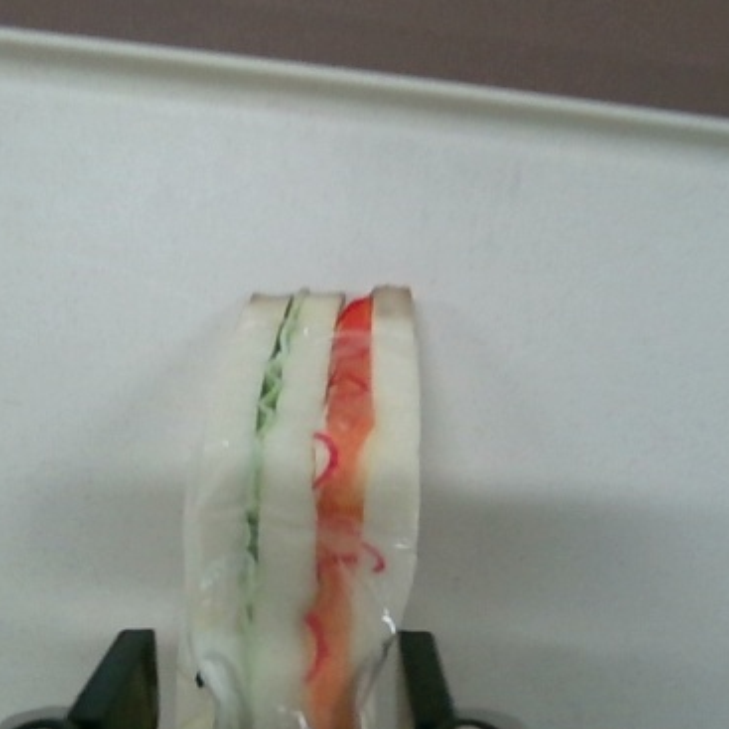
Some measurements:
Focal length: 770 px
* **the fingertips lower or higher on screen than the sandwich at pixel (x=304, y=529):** lower
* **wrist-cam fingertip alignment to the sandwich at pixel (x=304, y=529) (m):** 0.006 right; 0.030 up
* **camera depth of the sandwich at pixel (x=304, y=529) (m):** 0.158
